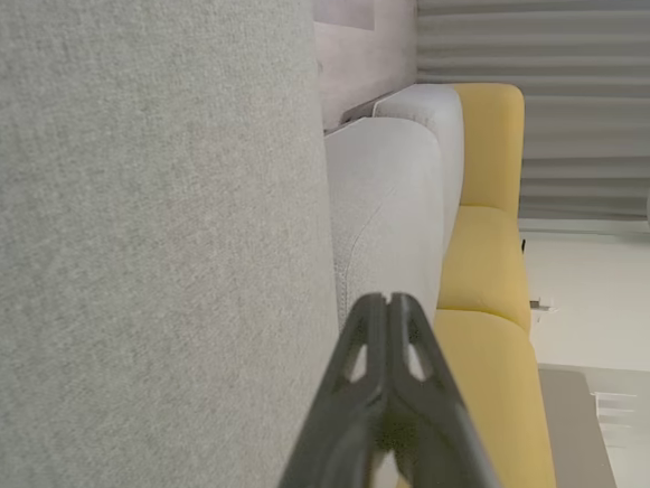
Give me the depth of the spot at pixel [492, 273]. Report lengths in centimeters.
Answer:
194.6
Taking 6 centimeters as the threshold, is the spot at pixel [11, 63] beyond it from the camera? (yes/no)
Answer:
yes
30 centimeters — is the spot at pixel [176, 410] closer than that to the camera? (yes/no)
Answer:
yes
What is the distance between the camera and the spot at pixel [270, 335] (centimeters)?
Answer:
27.6
